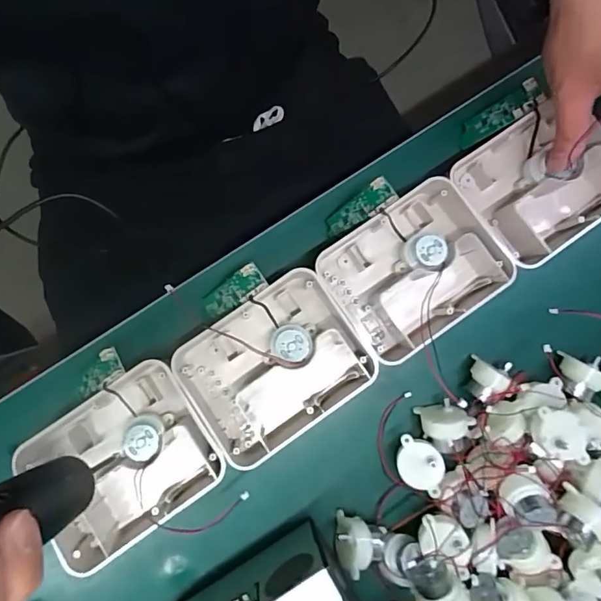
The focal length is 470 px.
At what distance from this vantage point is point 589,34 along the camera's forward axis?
0.32 meters

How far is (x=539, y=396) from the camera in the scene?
1.212ft

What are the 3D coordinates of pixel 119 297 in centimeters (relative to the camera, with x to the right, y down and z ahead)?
(-19.3, -0.5, 48.0)

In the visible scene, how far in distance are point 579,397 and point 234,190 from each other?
34.5 centimetres

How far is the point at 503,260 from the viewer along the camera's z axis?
1.206 ft

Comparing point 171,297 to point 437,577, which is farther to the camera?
point 171,297

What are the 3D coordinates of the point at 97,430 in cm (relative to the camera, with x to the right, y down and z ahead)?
(-15.8, 9.9, 36.0)

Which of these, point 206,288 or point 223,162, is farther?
point 223,162

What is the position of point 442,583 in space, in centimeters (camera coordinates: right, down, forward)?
(8.8, 18.0, 33.7)

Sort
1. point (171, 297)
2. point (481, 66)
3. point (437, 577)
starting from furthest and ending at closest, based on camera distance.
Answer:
point (481, 66), point (171, 297), point (437, 577)

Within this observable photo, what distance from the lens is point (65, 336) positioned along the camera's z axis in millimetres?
456

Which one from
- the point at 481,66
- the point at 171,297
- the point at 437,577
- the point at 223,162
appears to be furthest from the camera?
the point at 481,66

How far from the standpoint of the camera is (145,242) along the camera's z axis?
1.594ft

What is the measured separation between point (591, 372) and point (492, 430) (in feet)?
0.28

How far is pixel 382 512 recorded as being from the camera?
379 millimetres

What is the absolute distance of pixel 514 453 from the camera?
36.5 cm

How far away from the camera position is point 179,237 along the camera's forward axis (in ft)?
1.60

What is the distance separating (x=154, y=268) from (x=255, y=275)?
7.35 inches

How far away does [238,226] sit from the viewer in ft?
1.59

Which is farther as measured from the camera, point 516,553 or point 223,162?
point 223,162

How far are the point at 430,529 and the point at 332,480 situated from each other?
3.13 inches

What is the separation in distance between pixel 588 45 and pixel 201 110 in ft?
0.94

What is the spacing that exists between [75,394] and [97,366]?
0.103 ft
